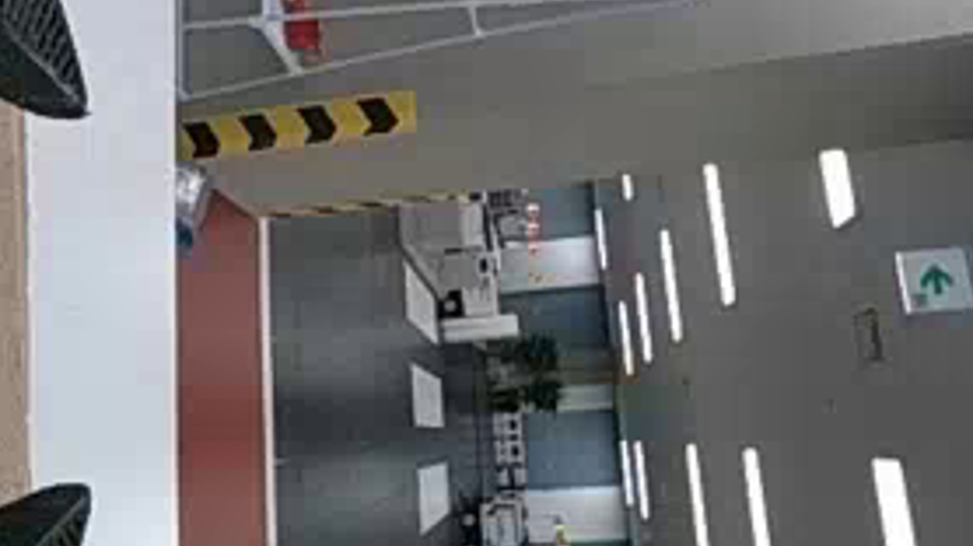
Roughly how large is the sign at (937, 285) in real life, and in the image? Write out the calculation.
Actual span ≈ 24.0 cm
Opposite edges: (934, 248), (940, 314)
Span in pixels = √((940 - 934)² + (314 - 248)²) = 66 px
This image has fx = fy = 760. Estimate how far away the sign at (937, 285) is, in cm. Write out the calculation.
Depth = focal length × actual span / span in pixels = 760 × 24.0 / 66 = 276.4 cm
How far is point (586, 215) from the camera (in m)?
11.097
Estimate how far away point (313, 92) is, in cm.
230.8
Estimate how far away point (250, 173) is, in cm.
258.9
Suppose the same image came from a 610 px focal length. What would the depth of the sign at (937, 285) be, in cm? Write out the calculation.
Depth = focal length × actual span / span in pixels = 610 × 24.0 / 66 = 221.8 cm
